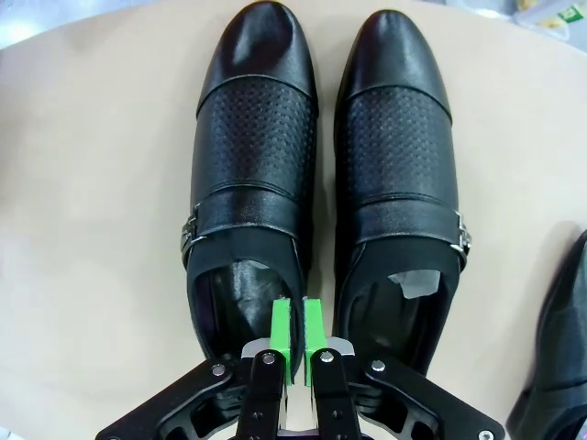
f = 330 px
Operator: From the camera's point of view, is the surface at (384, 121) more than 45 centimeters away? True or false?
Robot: False
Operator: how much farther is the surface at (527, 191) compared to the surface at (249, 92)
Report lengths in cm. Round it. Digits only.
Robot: 5
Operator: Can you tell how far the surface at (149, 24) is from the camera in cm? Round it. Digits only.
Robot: 22
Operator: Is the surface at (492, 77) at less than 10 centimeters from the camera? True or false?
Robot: False
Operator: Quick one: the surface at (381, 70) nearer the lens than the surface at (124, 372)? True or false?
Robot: True
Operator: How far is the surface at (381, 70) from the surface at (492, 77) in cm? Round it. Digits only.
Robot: 12
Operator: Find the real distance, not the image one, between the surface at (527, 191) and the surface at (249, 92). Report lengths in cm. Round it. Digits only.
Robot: 24
